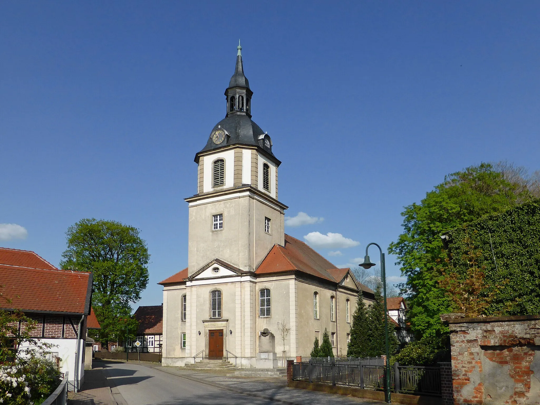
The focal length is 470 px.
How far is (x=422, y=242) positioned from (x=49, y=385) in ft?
83.0

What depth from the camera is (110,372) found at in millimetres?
32062

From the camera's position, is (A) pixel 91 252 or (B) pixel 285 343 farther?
(A) pixel 91 252

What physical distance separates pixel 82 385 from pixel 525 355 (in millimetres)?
18910

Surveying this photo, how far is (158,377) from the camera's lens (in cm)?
2656

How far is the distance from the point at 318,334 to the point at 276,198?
10966 millimetres

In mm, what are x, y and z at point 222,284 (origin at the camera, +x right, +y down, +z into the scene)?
(-3362, 5789, 33344)

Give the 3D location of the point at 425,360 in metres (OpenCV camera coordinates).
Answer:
(5.93, 6.05, 18.14)

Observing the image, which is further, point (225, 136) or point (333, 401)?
point (225, 136)

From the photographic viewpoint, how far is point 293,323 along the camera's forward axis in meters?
31.5

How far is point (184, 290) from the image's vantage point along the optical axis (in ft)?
123

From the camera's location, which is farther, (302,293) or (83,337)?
(302,293)

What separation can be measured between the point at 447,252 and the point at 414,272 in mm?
18963

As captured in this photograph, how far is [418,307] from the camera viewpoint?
31844 millimetres

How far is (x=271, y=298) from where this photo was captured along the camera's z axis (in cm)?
3275

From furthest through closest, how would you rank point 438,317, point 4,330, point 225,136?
point 225,136
point 438,317
point 4,330

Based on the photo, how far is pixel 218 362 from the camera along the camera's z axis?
104 ft

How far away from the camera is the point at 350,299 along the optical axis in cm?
4184

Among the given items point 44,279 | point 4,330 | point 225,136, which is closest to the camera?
point 4,330

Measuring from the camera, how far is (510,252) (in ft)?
39.0

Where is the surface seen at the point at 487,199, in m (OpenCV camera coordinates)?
(13.67, -0.21, 29.84)

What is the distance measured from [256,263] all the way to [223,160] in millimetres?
7969

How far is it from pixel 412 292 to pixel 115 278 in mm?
27463
